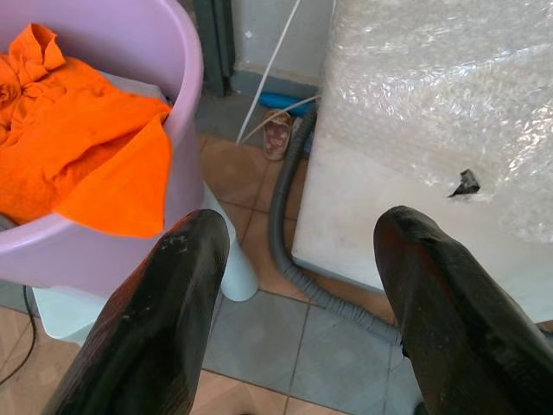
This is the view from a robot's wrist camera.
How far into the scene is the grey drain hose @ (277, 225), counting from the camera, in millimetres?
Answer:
868 mm
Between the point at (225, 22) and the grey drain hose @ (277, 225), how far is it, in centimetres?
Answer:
52.9 cm
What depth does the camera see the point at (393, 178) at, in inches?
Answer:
15.5 in
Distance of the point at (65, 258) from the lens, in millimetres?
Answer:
252 mm
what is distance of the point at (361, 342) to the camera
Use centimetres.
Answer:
77.8 cm
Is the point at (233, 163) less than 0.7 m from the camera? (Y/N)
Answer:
N
